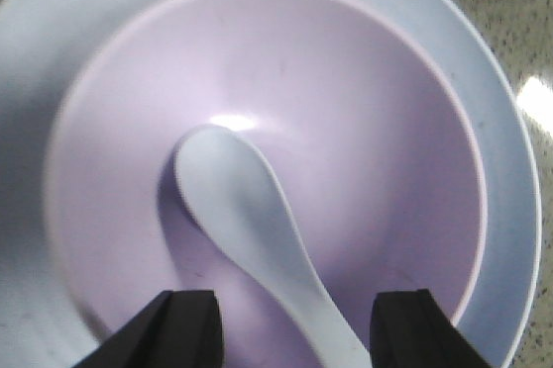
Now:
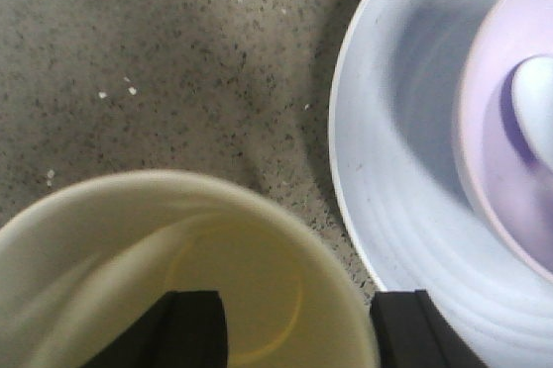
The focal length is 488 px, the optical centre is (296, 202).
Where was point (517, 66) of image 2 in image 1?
[178, 145]
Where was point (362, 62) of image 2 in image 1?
out of view
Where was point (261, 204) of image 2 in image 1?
out of view
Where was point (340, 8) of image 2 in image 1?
out of view
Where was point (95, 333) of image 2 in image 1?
out of view
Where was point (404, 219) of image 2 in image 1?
hidden
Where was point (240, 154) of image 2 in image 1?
out of view
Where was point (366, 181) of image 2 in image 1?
[26, 334]
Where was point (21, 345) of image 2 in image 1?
out of view
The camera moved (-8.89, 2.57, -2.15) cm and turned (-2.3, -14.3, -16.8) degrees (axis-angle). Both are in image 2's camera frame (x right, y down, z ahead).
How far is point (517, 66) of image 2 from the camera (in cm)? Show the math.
Match in image 1: (178, 145)
Lens distortion: small
With the camera's turn undone = (178, 145) rotated by (2.3, 14.3, 16.8) degrees = (324, 113)
Parallax in x = 324 - 517 = -193 px
Pixels from centre = 324 - 296 = 28 px
Depth = (focal length * move right - pixels from centre * move ahead) / parallax = (488 * (-8.89) - 28 * (-2.15)) / (-193) = (-4338.32 - (-60.2)) / (-193) = -4278.12 / (-193) = 22.2 cm
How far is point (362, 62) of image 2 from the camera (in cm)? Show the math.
Match in image 1: out of view, so can't triangulate
Estimated depth ~ 21.5 cm
